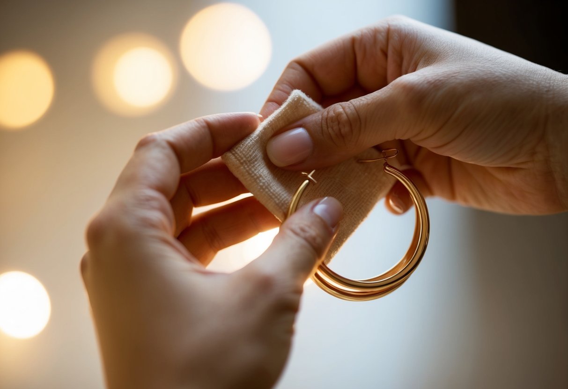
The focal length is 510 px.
Q1. Looking at the beige cloth @ (287, 182), how wide is it?
(A) 4.1 inches
(B) 2.2 inches
(C) 1.1 inches
A1. B

Q2. Width of the gold hoop earring @ (391, 274) greater than 1 inch?
(A) No
(B) Yes
A2. B

Q3. So how far away from us is the beige cloth @ (287, 182) in this picture?
(A) 9.2 inches
(B) 18.1 inches
A3. A

